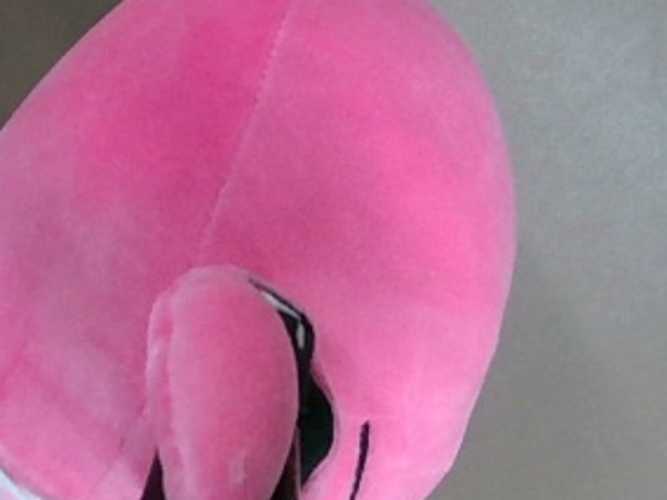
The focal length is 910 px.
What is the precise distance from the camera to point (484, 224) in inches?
8.48

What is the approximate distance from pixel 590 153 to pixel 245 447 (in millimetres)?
312

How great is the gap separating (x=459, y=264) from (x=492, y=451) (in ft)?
0.887

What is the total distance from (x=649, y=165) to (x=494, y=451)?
6.13 inches

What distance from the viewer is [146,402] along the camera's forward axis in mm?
155

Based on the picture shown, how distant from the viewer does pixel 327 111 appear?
204 mm

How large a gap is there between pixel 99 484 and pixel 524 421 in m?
0.313

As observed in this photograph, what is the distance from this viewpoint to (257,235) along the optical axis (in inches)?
7.46

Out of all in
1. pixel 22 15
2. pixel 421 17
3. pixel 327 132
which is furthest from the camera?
pixel 22 15

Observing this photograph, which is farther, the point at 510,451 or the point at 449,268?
the point at 510,451

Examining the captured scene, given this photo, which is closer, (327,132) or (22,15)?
(327,132)

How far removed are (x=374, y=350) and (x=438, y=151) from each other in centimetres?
5.0

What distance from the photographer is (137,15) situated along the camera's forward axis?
217mm

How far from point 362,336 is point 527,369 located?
0.268 m

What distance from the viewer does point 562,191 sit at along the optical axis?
421mm

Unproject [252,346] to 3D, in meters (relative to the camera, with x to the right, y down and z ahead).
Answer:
(-0.014, 0.016, 0.154)

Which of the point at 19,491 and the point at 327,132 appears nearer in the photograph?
the point at 19,491

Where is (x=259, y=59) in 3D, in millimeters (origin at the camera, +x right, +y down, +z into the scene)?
(-17, -44, 208)

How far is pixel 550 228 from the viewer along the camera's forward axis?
16.78 inches

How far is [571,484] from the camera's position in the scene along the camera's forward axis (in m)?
0.459

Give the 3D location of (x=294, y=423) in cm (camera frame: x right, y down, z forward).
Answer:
(-0.7, 2.8, 15.2)

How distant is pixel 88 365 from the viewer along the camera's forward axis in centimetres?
17.8

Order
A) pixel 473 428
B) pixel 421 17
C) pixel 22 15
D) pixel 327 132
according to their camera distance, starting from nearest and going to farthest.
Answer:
pixel 327 132 < pixel 421 17 < pixel 22 15 < pixel 473 428
